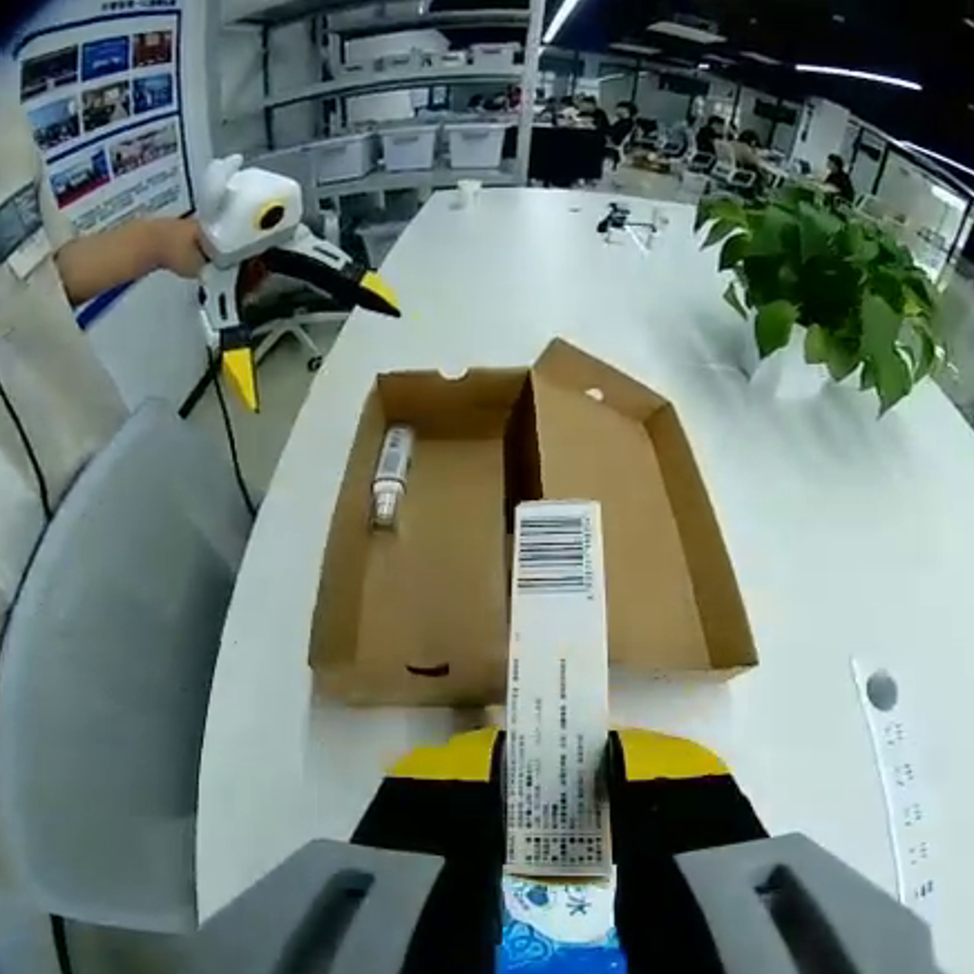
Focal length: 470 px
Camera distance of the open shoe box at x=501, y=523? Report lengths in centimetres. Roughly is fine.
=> It's roughly 43cm from the lens.
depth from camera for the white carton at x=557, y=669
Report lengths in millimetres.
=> It's about 125mm away.
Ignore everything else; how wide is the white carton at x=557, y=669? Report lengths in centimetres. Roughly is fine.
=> Best guess: 3cm.
